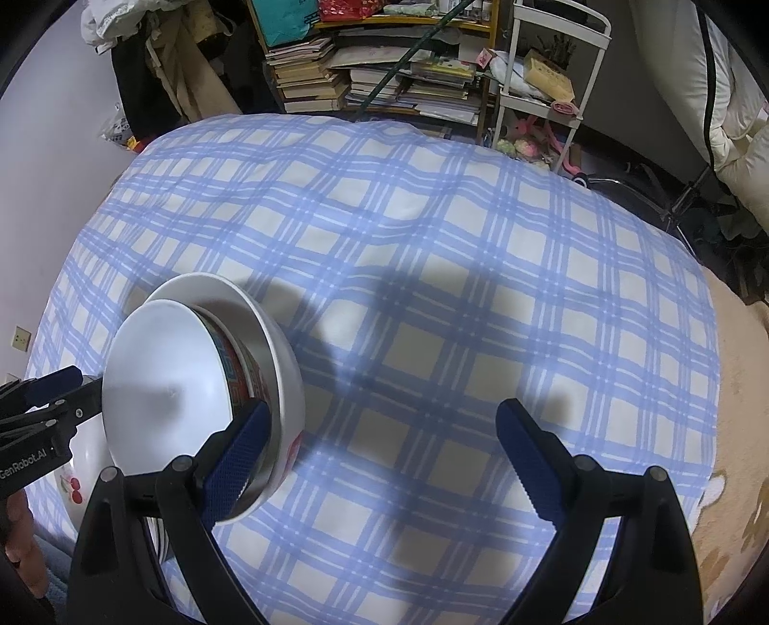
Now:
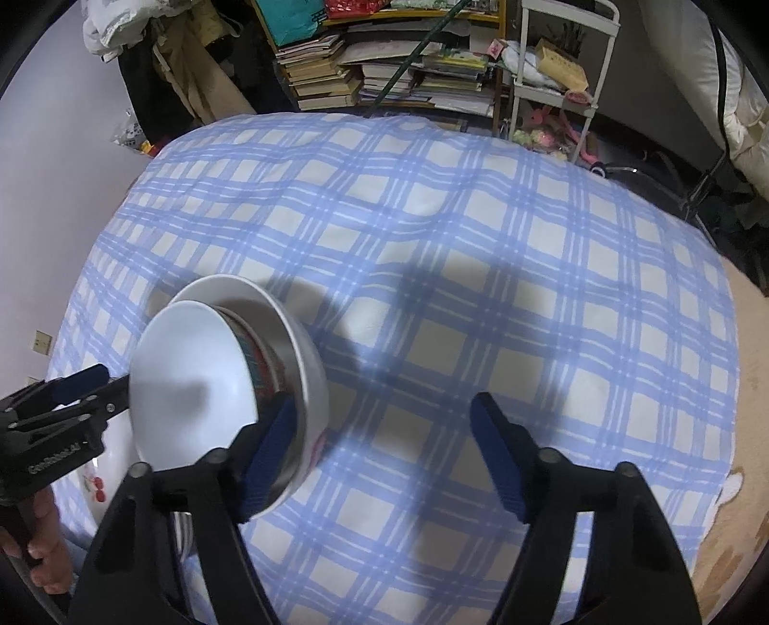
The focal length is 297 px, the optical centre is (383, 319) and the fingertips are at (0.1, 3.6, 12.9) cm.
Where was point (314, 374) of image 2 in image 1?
[290, 376]
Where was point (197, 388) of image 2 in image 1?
[171, 390]
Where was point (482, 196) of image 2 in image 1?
[463, 202]
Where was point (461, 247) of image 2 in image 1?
[440, 252]
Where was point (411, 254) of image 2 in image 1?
[390, 257]
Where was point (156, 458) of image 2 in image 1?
[129, 461]
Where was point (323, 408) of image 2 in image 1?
[299, 411]
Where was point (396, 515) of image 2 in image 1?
[374, 520]
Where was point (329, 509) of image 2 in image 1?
[306, 513]
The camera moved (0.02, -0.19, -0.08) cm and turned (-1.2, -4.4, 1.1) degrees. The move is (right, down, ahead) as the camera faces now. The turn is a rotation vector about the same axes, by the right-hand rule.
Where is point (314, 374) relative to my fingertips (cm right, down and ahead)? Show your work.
In image 1: (290, 376)
Lens distortion: small
Without the rotation = (290, 376) rotated by (1.2, 4.4, -1.1) degrees = (316, 370)
Parallax in y = 370 - 374 = -4 px, too small to triangulate
Estimated depth ≈ 13.5 cm
Right of the camera = (x - centre x) × depth / focal length = (314 - 383) × 13.5 / 297 = -3.1 cm
Down from the camera = (y - centre y) × depth / focal length = (374 - 319) × 13.5 / 297 = 2.5 cm
From the fingertips = (right, down, depth) - fingertips = (-3.1, 2.5, 13.5) - (0.1, 3.6, 12.9) = (-3.2, -1.1, 0.6) cm
Is that point where the fingertips would close? maybe
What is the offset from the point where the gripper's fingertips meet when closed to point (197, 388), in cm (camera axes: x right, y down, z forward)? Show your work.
In image 1: (171, 390)
Lens distortion: too large to triangulate
Estimated depth ≈ 16.3 cm
Right of the camera ≈ -12.2 cm
Down from the camera ≈ 4.5 cm
From the fingertips = (right, down, depth) - fingertips = (-12.2, 4.5, 16.3) - (0.1, 3.6, 12.9) = (-12.3, 0.9, 3.4) cm
Is that point where the fingertips would close? no
